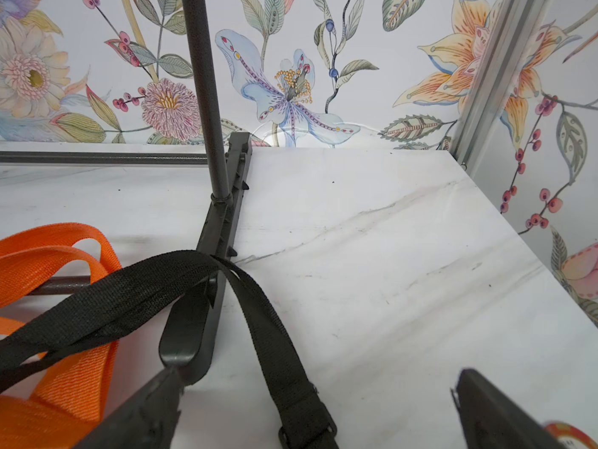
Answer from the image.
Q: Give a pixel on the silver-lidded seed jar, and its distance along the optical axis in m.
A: There isn't a silver-lidded seed jar in this view.
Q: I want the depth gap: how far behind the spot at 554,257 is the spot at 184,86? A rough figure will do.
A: 0.12 m.
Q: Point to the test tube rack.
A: This photo doesn't show any test tube rack.
